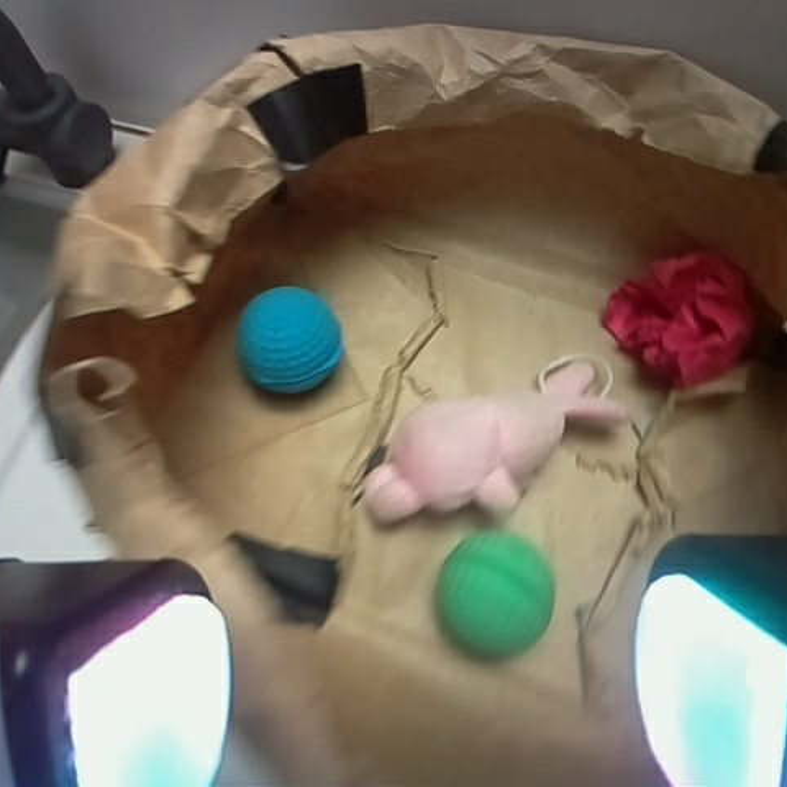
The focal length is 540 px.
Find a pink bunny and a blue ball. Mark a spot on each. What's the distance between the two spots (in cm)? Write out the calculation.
Pink bunny: at (461, 451), depth: about 19.1 cm
Blue ball: at (291, 343), depth: about 20.1 cm
Gap across the image: about 7.4 cm
Depth gap = 20.1 - 19.1 = 1.0 cm
Total distance = sqrt(gap across the image^2 + depth gap^2) = sqrt(7.4^2 + 1.0^2) = 7.5 cm
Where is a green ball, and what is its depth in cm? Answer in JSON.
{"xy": [494, 594], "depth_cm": 17.5}
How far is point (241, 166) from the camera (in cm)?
16.5
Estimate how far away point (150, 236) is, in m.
0.15
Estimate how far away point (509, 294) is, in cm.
24.3
